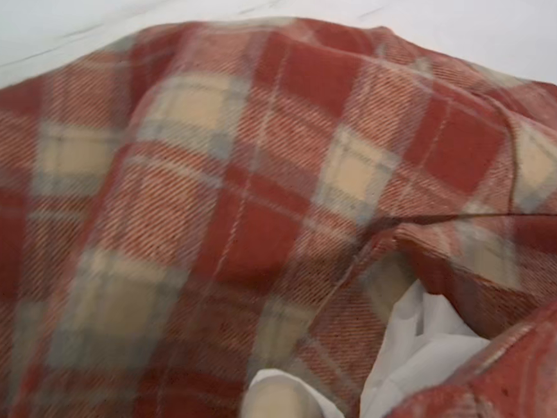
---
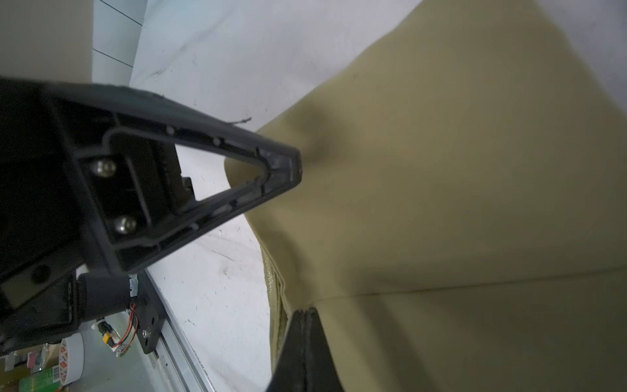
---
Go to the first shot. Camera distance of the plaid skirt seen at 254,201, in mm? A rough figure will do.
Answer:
207 mm.
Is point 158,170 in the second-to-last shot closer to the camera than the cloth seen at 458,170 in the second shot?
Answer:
No.
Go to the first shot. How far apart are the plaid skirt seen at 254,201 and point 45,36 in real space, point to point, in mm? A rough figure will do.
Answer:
152 mm.
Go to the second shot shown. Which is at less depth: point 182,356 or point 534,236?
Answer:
Point 534,236.
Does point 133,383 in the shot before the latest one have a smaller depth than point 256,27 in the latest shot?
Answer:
Yes.
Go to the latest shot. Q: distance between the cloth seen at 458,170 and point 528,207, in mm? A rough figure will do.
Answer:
31 mm.
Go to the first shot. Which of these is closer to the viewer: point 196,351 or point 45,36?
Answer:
Point 196,351.
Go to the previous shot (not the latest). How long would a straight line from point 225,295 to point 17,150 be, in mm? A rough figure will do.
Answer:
121 mm.
